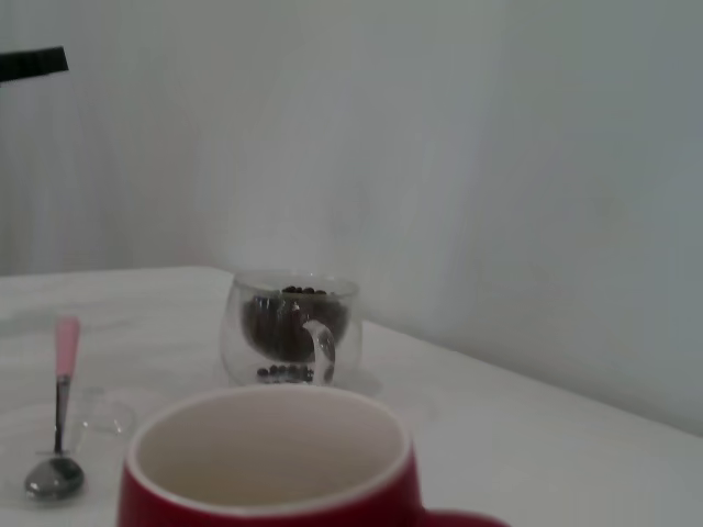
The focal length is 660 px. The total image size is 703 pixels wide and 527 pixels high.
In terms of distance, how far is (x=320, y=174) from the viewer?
715mm

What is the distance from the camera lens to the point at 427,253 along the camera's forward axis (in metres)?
0.627

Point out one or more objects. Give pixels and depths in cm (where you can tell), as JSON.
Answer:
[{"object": "dish", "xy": [103, 417], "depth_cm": 42.9}, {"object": "spoon", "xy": [60, 406]}]

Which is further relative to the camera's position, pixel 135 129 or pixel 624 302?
pixel 135 129

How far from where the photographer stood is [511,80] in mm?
547

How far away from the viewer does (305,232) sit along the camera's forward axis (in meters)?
0.741

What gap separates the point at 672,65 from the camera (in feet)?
1.525

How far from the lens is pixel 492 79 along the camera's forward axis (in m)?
0.559

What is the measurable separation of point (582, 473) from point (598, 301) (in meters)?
0.165

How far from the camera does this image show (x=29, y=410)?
43.3 centimetres

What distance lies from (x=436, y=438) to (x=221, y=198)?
515mm

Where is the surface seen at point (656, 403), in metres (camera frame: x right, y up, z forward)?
(0.222, -0.104, 0.502)

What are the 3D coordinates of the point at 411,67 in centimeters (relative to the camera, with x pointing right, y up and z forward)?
(4.8, 18.2, 61.4)

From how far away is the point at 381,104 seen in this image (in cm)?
64.3

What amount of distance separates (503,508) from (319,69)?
493 mm

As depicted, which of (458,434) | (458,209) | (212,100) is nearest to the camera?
(458,434)

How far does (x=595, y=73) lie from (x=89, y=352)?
1.486 ft

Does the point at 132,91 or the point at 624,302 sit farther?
the point at 132,91
